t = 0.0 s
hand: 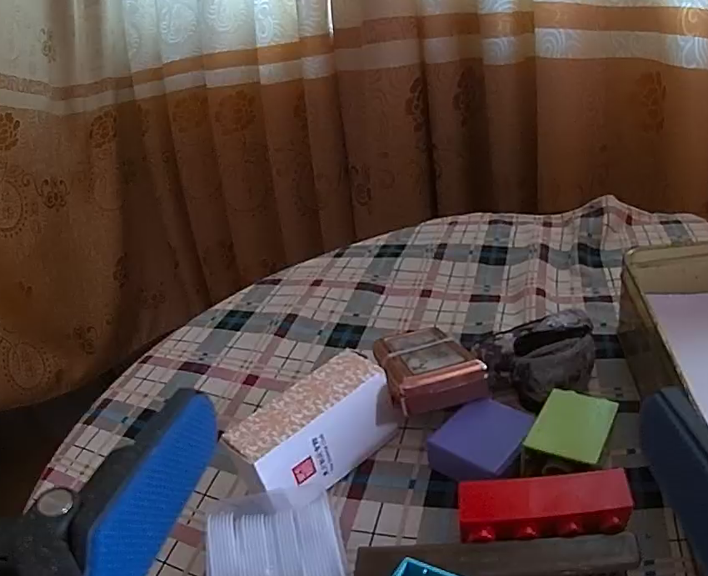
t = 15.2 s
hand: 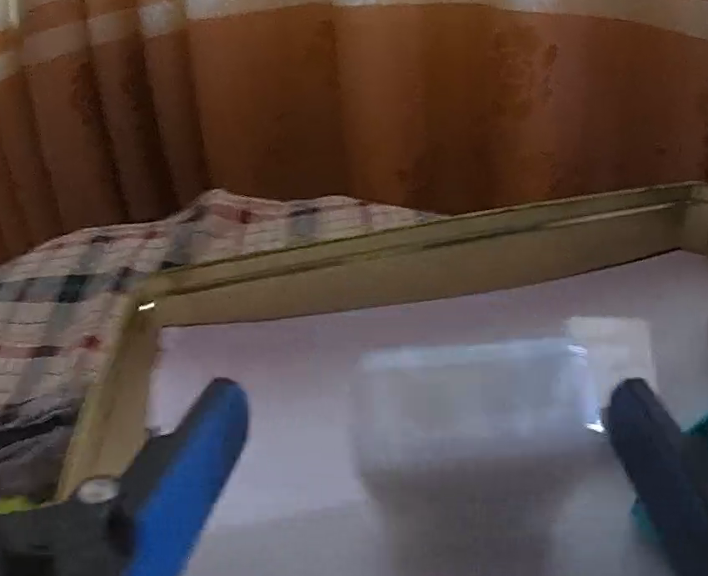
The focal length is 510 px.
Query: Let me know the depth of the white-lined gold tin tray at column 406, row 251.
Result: About 225 millimeters
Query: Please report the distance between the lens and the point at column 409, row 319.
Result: About 234 millimeters
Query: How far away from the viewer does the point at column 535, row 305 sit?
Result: About 231 millimeters
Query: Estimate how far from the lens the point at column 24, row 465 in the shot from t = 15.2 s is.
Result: About 161 millimeters
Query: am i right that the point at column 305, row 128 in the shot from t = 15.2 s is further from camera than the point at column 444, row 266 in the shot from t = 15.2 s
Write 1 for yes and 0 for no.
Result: 1
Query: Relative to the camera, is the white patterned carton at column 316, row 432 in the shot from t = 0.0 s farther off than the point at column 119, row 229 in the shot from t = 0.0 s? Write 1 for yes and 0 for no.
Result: 0
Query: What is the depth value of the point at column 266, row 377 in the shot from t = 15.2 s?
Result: About 214 millimeters
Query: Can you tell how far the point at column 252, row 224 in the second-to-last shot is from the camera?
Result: About 994 millimeters
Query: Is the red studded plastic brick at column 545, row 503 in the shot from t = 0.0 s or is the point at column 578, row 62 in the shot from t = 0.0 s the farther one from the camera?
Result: The point at column 578, row 62 in the shot from t = 0.0 s
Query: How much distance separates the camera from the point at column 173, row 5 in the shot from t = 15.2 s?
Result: About 441 millimeters
